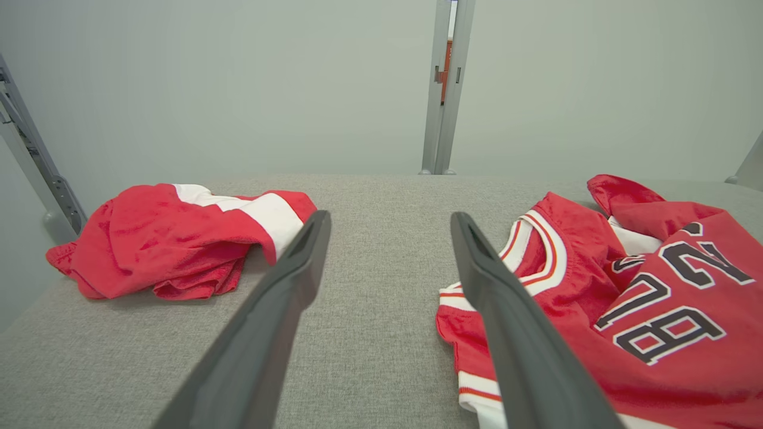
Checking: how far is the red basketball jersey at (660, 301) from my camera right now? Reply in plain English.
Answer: In camera coordinates, the red basketball jersey at (660, 301) has a depth of 7.8 inches.
